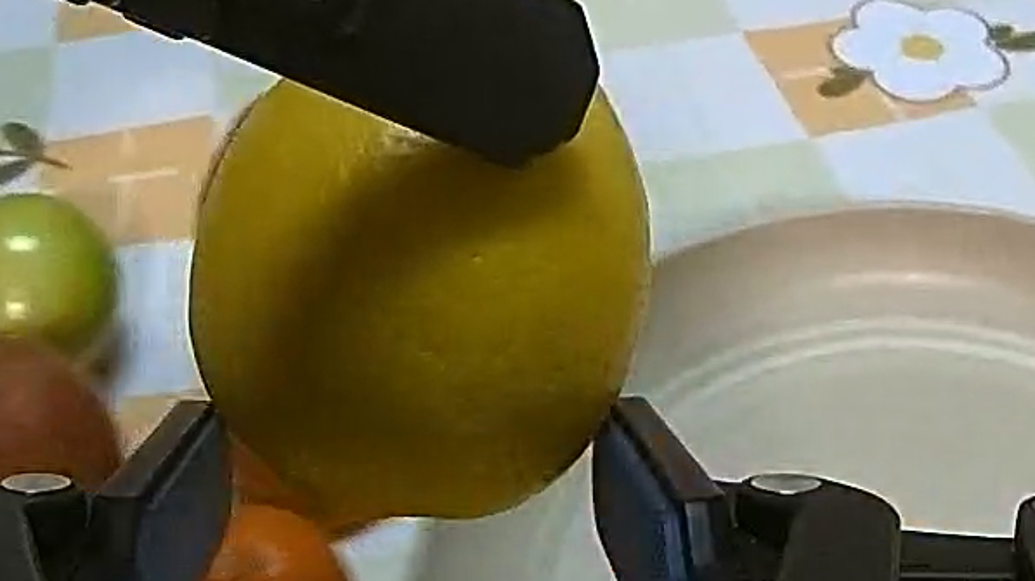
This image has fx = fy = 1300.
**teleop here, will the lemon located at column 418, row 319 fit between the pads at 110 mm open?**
yes

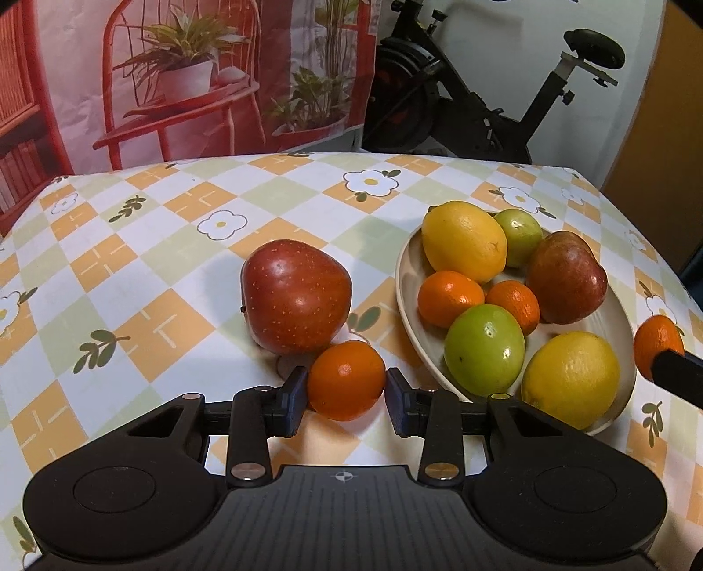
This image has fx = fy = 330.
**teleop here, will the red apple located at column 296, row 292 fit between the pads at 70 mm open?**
yes

